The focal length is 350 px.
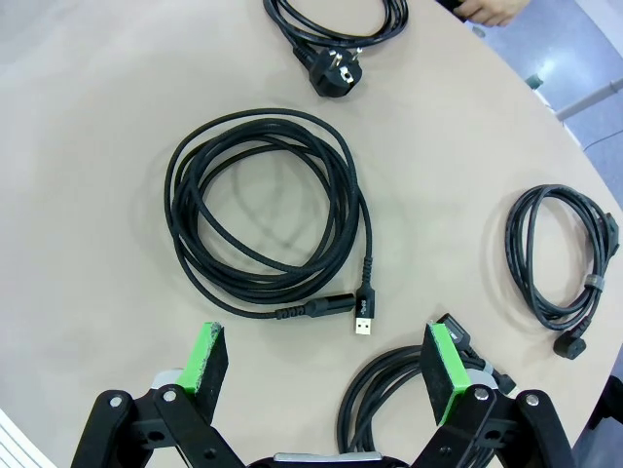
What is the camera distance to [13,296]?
211 mm

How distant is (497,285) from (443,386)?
22.0 cm

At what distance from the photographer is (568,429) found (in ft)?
0.953

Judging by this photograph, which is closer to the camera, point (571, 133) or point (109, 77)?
point (109, 77)

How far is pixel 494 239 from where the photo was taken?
0.290 m

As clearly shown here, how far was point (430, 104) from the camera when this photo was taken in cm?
29.3

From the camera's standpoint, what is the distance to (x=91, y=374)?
219 mm

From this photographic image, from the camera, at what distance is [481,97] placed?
1.005ft

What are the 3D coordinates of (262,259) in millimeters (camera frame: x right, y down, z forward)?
(-31, 11, 216)

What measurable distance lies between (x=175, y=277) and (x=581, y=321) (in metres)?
0.384

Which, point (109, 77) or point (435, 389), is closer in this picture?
point (435, 389)

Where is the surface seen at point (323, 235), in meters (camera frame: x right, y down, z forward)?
(0.008, -0.005, 0.252)

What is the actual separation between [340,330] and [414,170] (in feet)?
0.470

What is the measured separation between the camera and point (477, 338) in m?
0.277

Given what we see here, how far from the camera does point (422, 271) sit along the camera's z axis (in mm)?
274

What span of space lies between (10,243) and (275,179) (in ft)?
0.767

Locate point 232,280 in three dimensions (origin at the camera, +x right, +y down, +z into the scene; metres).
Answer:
(-0.055, 0.026, 0.237)

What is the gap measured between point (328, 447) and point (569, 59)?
241.8 centimetres

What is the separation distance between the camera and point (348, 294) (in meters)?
0.249

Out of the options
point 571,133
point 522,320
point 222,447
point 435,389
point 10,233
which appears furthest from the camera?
point 571,133

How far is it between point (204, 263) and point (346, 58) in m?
0.186

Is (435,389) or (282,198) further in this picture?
(282,198)

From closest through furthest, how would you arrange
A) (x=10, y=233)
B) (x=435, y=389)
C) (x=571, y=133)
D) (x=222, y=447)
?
(x=222, y=447), (x=435, y=389), (x=10, y=233), (x=571, y=133)
